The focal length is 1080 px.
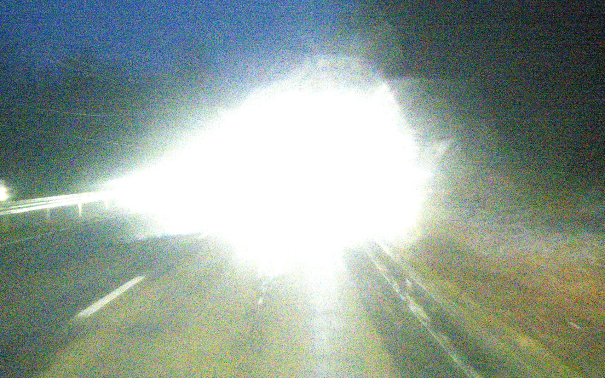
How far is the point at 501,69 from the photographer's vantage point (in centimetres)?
3569

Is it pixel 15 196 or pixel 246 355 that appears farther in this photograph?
pixel 15 196

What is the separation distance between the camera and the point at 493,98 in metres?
35.8

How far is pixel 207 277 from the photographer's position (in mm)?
15061

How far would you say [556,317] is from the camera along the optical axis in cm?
1024

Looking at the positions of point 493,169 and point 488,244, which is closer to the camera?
point 488,244

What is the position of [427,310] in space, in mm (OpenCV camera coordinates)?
(1431, 1400, 12183)

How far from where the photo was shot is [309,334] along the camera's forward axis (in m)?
10.2

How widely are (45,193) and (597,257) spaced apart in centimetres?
1542

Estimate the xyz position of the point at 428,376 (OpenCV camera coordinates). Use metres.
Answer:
(0.97, 1.44, 8.18)

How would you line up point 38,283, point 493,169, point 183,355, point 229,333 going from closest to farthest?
point 183,355, point 229,333, point 38,283, point 493,169

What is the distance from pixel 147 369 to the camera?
829cm

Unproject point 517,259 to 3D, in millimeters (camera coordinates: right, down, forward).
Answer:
(3029, 1033, 15045)

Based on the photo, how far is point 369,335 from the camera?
10249 mm

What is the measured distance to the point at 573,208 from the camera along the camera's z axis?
22.2 meters

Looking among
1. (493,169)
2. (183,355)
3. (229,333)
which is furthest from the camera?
(493,169)

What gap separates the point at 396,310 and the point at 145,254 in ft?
25.9

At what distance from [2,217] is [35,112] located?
5245 cm

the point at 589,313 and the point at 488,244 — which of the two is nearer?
the point at 589,313

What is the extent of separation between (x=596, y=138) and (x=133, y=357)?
18054mm

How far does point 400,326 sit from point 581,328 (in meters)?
1.99

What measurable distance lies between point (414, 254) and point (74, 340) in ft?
29.1

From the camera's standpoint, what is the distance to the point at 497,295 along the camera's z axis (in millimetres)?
12017
